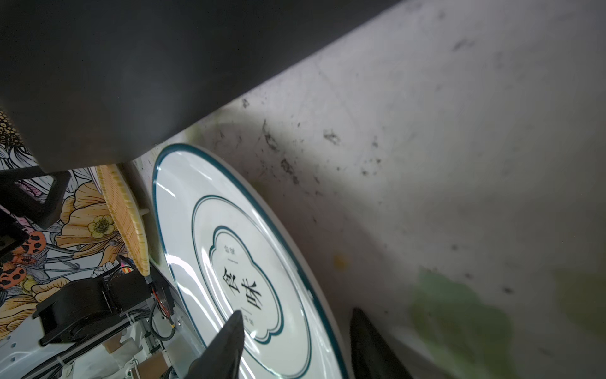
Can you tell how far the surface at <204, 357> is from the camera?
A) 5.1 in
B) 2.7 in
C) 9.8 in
B)
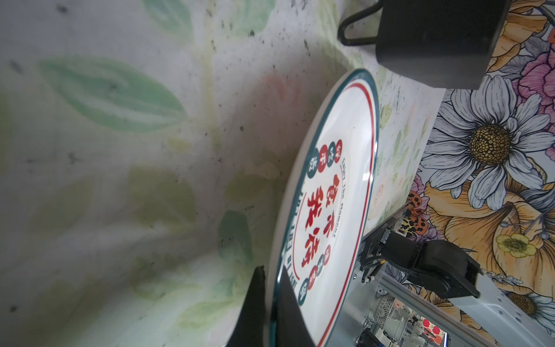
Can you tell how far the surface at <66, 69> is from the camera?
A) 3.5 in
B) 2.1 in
B)
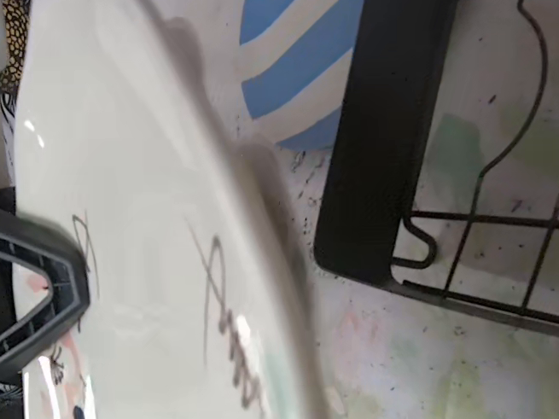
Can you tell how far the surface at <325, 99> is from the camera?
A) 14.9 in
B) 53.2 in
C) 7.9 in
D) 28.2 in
A)
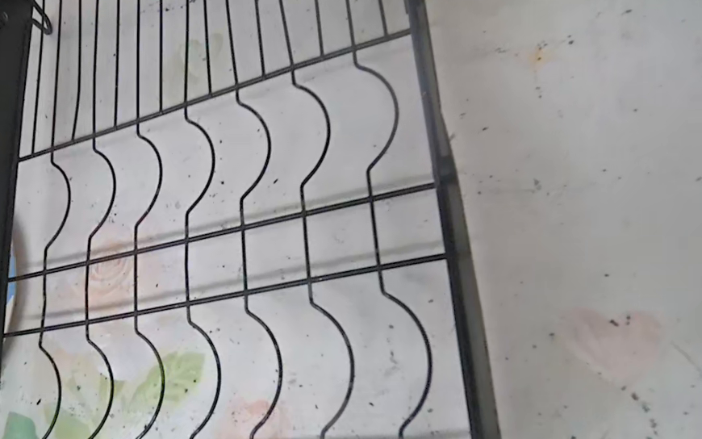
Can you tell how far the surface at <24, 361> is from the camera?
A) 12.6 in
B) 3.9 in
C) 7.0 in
A)
